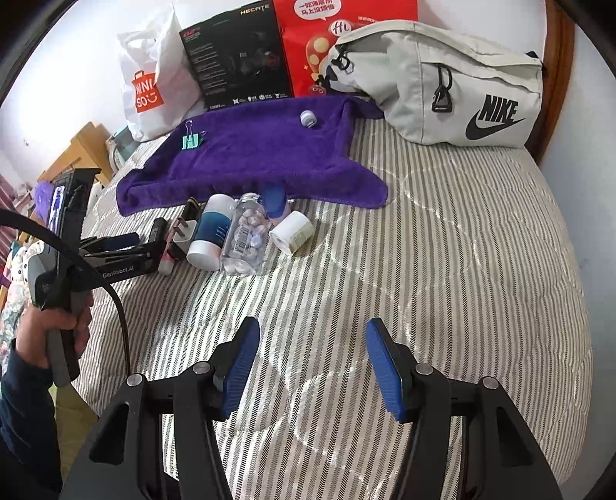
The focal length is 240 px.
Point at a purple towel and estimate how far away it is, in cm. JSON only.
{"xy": [255, 146], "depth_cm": 31.5}
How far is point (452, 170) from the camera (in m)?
0.251
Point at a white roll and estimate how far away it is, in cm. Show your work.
Pixel: (296, 230)
Edge pixels: (281, 221), (303, 243)
Apparent span = sqrt((303 - 281)^2 + (243 - 221)^2) = 31 px
Physical span: about 2.7 cm
Distance from the camera = focal length * physical span / apparent span = 240 * 2.7 / 31 = 20.9 cm
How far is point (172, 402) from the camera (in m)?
0.060
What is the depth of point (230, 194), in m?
0.257
